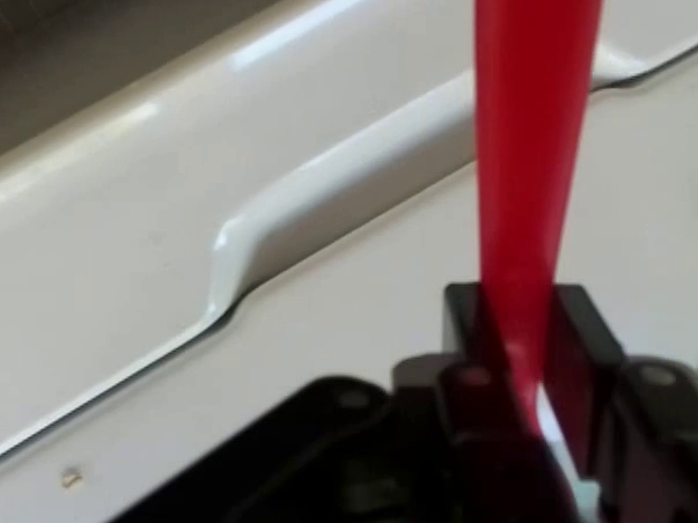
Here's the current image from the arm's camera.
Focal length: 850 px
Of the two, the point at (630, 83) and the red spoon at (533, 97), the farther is the point at (630, 83).
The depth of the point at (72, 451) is 27.9 centimeters.
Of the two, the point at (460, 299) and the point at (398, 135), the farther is the point at (398, 135).
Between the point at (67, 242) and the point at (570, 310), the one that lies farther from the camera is the point at (67, 242).
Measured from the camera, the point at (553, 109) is 13.5 centimeters away.
